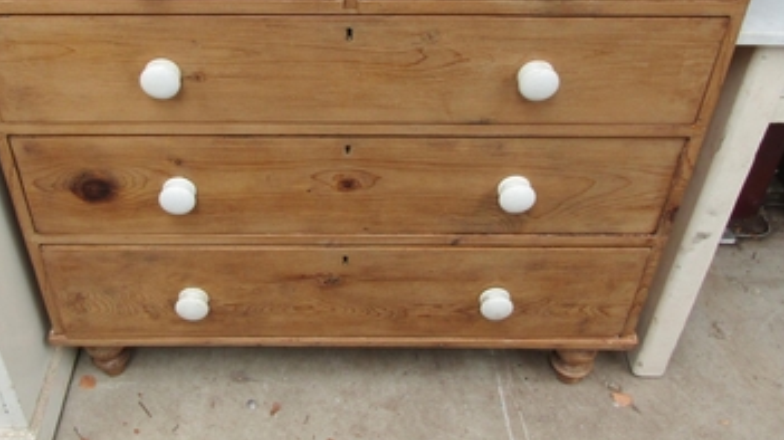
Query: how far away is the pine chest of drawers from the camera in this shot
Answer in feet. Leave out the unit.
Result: 4.0
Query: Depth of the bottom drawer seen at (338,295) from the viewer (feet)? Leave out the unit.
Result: 4.8
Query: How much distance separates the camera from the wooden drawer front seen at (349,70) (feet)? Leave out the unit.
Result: 4.1
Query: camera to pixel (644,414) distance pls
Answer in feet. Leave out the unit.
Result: 5.1
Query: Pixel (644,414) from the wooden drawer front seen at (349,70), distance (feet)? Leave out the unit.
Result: 2.6
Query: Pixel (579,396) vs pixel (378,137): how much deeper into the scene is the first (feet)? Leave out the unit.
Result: 0.9
